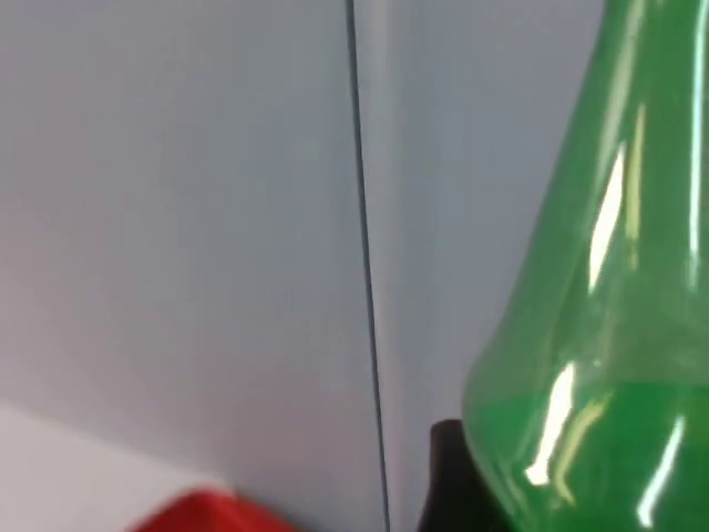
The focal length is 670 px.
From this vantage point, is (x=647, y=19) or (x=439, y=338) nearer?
(x=647, y=19)

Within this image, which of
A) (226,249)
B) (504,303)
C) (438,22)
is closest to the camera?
(438,22)

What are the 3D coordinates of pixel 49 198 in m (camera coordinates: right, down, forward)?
(-0.180, -0.051, 0.403)

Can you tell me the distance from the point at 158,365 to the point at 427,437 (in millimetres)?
197

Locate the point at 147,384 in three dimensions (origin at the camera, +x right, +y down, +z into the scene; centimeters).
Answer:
(-15.0, 7.2, 49.6)

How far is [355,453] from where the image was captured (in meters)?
0.44

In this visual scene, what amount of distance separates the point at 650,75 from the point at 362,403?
0.776ft

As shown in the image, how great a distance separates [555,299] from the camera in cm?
29.6

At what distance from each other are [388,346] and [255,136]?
130 mm

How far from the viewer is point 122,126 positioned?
0.34 metres

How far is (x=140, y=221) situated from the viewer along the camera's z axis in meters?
0.38

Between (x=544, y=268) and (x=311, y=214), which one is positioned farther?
(x=311, y=214)

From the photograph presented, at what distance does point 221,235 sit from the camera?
0.36 meters

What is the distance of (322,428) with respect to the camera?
43.9 cm

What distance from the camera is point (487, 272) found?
30.4cm

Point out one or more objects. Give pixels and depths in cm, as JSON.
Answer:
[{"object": "red tray", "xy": [194, 512], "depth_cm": 49.5}]

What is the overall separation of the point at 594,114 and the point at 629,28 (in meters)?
0.03

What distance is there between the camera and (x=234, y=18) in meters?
0.28
